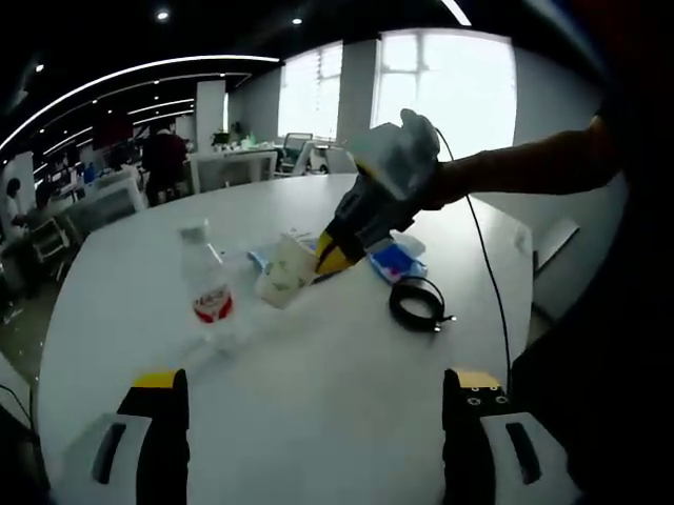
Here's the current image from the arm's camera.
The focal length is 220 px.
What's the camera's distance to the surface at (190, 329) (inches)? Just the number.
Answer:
11.5
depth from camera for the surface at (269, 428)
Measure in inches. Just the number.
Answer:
7.6
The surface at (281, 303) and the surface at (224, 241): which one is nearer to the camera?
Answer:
surface at (281, 303)
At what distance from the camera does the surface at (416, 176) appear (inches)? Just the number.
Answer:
6.6
